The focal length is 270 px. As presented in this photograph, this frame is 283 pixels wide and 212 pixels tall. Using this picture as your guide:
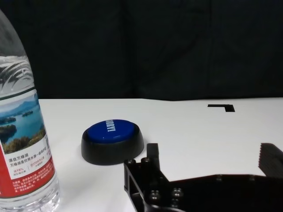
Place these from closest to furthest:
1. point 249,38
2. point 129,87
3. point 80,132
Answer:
1. point 80,132
2. point 249,38
3. point 129,87

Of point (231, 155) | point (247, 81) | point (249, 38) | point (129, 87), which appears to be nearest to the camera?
point (231, 155)

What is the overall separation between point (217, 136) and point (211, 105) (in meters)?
0.139

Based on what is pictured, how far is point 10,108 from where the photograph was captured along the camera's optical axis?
0.212 meters

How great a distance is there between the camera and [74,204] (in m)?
0.278

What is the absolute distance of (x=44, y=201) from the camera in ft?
0.827

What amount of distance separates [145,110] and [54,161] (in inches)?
8.49

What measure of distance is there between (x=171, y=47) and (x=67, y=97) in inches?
10.87

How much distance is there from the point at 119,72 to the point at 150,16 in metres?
0.141

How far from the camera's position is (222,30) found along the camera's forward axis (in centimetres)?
49.8

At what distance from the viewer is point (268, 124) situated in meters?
0.422

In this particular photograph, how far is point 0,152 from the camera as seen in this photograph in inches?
8.62

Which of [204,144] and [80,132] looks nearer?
[204,144]

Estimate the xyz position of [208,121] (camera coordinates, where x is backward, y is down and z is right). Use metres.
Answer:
(-0.455, 0.020, 0.106)

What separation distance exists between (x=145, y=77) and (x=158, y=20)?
12.2 cm

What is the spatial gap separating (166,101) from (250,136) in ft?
0.721

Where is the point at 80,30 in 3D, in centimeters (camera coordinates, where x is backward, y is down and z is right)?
(-56.1, -16.5, -13.5)

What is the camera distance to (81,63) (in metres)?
0.594

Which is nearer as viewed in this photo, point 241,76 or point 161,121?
point 161,121

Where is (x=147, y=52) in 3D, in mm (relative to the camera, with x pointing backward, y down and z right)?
(-555, -119, 5)

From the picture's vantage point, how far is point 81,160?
363mm

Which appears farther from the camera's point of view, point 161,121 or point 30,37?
point 30,37

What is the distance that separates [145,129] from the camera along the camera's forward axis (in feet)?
1.447
